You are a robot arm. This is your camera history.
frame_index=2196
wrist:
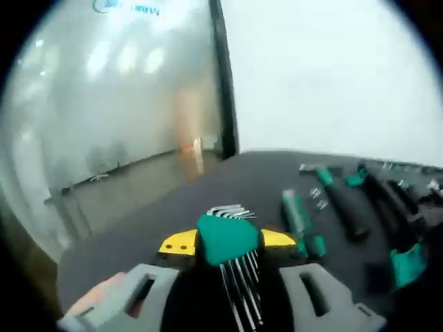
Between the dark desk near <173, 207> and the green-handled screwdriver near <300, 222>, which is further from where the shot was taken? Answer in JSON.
{"value": "dark desk"}
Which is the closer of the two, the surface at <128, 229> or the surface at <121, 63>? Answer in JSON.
{"value": "surface at <128, 229>"}
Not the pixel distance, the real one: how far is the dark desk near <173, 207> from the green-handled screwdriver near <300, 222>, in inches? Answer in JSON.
{"value_in": 7.3}
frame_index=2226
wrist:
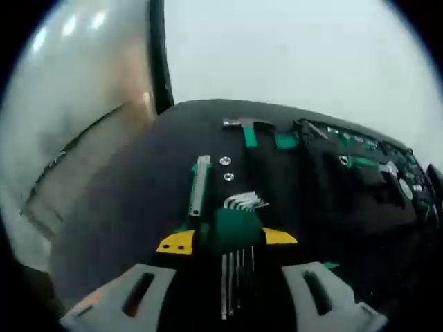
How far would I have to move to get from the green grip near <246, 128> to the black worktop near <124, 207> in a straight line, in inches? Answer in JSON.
{"value_in": 9.9}
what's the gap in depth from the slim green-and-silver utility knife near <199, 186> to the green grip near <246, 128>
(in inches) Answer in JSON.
{"value_in": 4.2}
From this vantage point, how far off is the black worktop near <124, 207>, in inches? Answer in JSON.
{"value_in": 6.3}
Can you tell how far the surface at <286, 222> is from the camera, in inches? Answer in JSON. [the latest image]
{"value_in": 5.3}
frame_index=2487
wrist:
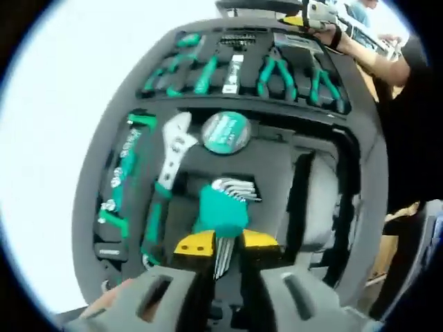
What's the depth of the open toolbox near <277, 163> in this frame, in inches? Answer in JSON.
{"value_in": 5.6}
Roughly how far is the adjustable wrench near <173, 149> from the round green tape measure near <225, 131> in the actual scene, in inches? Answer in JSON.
{"value_in": 2.6}
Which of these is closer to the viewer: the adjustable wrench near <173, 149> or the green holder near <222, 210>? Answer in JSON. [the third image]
{"value": "green holder"}
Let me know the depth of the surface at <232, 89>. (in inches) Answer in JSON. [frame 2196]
{"value_in": 21.5}
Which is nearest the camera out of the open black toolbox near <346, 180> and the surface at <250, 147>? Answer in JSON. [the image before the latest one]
{"value": "open black toolbox near <346, 180>"}
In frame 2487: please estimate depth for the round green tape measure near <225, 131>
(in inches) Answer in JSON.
{"value_in": 6.3}
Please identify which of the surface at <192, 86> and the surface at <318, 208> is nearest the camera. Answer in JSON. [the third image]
{"value": "surface at <318, 208>"}
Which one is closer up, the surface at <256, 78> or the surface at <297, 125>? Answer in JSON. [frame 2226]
{"value": "surface at <297, 125>"}
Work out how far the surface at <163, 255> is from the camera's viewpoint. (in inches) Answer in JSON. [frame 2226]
{"value_in": 2.8}
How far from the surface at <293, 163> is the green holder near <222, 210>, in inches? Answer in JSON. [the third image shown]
{"value_in": 3.9}
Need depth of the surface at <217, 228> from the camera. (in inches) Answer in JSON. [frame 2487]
{"value_in": 5.3}
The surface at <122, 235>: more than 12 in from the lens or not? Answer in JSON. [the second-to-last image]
{"value": false}
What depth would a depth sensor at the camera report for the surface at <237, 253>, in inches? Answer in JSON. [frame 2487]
{"value_in": 4.9}
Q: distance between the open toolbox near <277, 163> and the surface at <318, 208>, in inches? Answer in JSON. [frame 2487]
{"value_in": 2.6}
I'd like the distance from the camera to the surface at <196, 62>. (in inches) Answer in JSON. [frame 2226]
{"value_in": 16.0}
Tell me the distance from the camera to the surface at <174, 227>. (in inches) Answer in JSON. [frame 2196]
{"value_in": 6.8}
